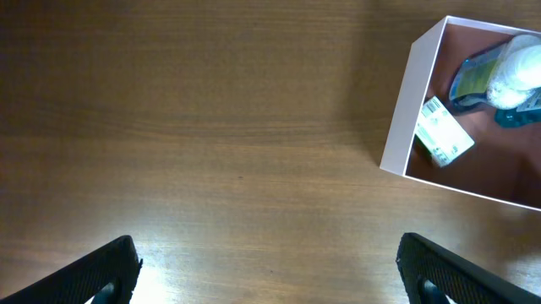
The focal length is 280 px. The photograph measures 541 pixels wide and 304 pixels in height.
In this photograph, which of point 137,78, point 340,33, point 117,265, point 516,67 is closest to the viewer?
point 117,265

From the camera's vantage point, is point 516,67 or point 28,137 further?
point 28,137

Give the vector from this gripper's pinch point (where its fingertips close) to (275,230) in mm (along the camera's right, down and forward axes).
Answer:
(7, 89, 339)

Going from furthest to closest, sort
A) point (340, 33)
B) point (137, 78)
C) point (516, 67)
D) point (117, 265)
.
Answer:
point (137, 78), point (340, 33), point (516, 67), point (117, 265)

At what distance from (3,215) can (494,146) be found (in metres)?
0.81

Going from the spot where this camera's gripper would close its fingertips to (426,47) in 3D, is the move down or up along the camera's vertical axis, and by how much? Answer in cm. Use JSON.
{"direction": "up", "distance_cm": 16.6}

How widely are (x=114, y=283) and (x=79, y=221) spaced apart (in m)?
0.49

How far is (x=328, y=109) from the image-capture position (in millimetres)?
419

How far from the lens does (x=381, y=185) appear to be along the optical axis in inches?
16.34

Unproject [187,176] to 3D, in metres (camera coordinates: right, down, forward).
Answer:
(-0.138, 0.039, 0.446)

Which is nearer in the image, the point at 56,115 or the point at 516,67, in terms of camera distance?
the point at 516,67

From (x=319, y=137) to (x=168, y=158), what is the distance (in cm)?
24.5

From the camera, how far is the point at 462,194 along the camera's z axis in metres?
0.40

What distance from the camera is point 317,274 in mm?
431

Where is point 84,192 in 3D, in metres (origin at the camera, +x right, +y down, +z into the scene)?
(-0.321, 0.069, 0.466)

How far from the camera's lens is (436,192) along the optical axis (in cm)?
40.7

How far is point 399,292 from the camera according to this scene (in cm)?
41.9

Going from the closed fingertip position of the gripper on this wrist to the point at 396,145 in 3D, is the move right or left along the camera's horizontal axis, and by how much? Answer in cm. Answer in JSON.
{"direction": "right", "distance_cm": 16.6}

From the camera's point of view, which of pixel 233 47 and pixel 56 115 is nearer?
pixel 233 47

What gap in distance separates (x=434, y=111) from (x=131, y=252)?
0.40m

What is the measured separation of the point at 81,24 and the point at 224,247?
443mm

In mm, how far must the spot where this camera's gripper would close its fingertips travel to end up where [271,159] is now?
336

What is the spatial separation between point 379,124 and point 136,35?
414 millimetres

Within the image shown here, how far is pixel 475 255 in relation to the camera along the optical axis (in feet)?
1.33

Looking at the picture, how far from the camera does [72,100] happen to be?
462mm

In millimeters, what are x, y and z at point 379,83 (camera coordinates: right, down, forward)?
(160, -104, 410)

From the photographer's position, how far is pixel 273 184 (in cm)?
43.2
